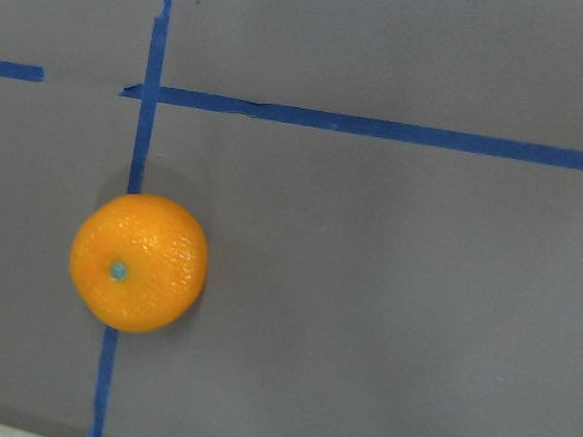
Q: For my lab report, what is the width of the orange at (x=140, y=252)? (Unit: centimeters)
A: 7.3cm
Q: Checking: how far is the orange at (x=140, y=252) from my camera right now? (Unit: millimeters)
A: 286mm
